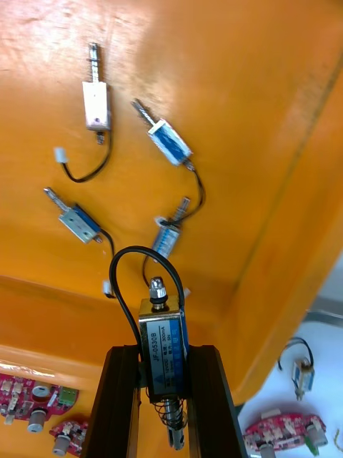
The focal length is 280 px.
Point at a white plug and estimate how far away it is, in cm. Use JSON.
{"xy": [60, 154], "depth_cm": 21.1}
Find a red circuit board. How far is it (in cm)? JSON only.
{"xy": [78, 433], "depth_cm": 31.1}
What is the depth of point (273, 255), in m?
0.218
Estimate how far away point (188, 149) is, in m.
0.197
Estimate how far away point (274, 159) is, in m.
0.214
